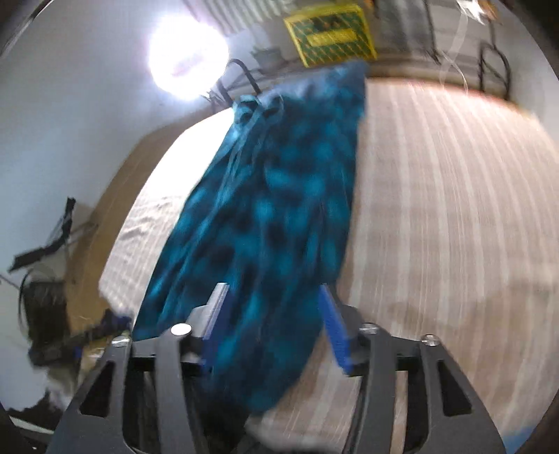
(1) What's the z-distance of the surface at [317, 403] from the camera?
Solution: Around 12.5 cm
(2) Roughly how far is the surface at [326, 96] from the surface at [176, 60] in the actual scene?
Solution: Around 57.5 cm
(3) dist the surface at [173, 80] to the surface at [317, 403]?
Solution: Around 88.0 cm
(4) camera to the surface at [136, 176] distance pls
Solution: Around 148.4 cm
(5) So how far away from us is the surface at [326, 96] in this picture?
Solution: Around 33.3 cm
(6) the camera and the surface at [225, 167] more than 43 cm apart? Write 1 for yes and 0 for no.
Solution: 0
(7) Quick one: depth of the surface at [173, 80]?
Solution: Around 54.5 cm
